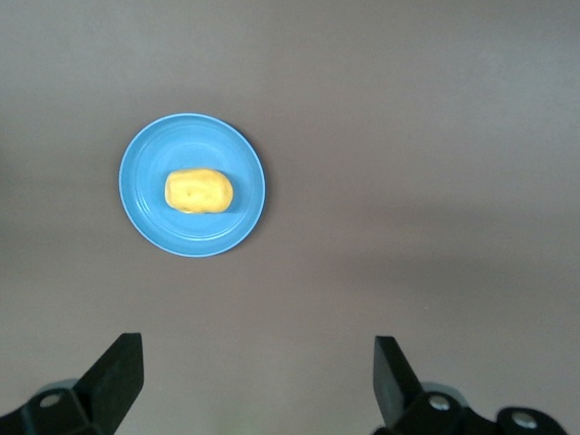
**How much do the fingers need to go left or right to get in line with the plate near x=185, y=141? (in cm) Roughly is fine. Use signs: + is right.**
-13

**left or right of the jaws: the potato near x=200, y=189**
left

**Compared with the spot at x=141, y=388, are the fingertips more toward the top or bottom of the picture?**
top

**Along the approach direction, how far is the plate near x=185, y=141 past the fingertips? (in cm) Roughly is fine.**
39

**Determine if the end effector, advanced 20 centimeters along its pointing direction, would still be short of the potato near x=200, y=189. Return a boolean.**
true

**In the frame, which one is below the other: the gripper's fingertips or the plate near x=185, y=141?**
the gripper's fingertips

